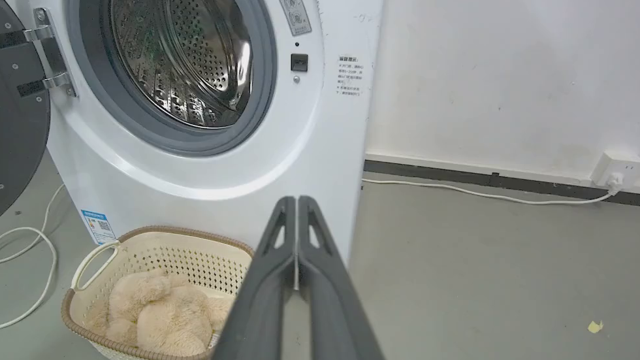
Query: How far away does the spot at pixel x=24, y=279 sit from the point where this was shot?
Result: 67.3 centimetres
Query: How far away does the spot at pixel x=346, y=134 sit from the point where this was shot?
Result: 44.5 centimetres
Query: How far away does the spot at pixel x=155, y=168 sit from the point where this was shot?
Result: 57.6 centimetres
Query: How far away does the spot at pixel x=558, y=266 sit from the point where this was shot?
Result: 79.2 centimetres
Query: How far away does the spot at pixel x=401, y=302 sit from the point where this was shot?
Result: 69.5 centimetres
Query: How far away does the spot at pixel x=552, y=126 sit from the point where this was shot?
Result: 92.3 centimetres
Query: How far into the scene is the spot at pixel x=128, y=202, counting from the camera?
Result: 61.5 centimetres
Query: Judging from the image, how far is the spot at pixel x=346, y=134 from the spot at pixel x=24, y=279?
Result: 81.9 centimetres
